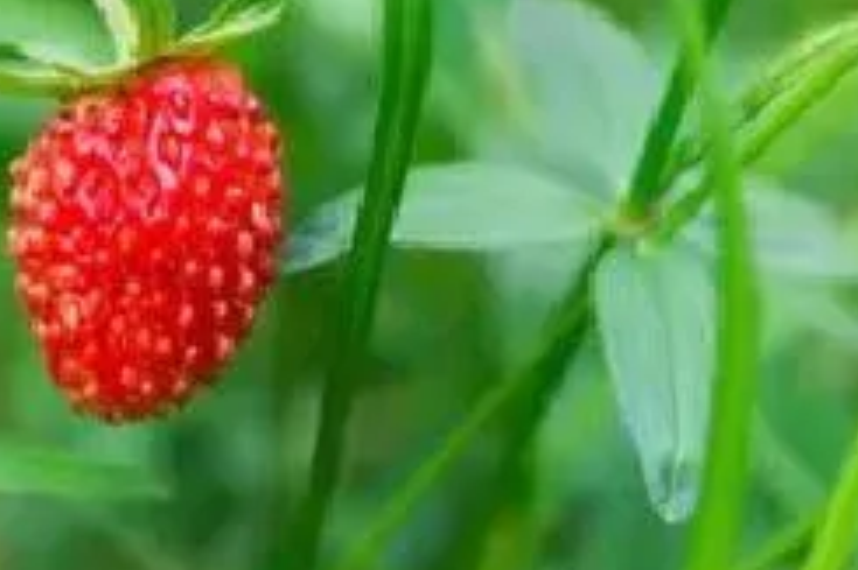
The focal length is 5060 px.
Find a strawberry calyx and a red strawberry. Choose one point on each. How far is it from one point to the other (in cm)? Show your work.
Strawberry calyx: at (148, 33), depth ≈ 22.3 cm
Red strawberry: at (148, 236), depth ≈ 21.9 cm
Gap across the image ≈ 0.9 cm
Depth gap = 22.3 − 21.9 = 0.4 cm
Total distance = √(gap across the image² + depth gap²) = √(0.9² + 0.4²) = 1.0 cm
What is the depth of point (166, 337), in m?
0.22
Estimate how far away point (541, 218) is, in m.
0.23
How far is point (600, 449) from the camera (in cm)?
29.8
